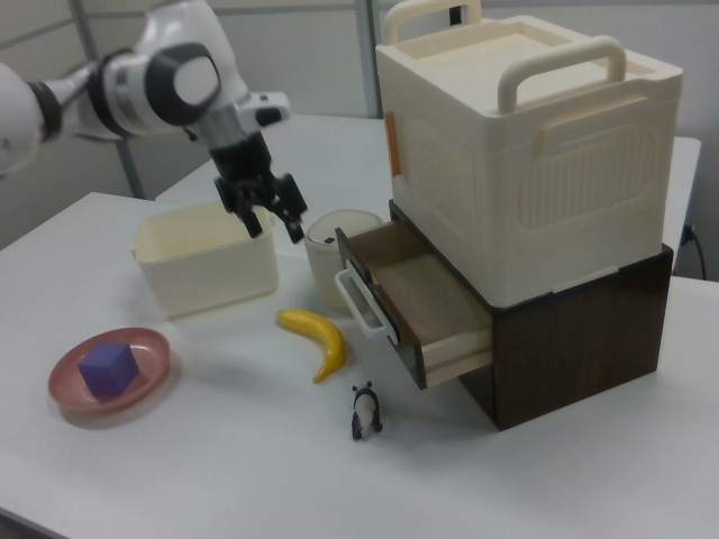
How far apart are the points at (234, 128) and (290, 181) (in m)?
0.101
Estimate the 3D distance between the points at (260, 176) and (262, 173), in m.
0.006
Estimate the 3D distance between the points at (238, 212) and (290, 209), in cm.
11.8
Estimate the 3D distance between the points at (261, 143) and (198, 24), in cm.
17.1
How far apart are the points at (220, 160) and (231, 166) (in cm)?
1.7
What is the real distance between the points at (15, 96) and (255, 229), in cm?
46.4
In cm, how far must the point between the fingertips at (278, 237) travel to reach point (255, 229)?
4.5
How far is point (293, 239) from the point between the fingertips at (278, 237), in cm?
5.1
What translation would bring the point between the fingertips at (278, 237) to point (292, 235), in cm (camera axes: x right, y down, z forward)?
2.6, -0.1, -4.6
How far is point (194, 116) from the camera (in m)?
0.799
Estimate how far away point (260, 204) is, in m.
0.957
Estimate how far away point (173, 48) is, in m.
0.775
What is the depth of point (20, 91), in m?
0.601
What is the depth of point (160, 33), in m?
0.781
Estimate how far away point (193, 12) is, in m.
0.805
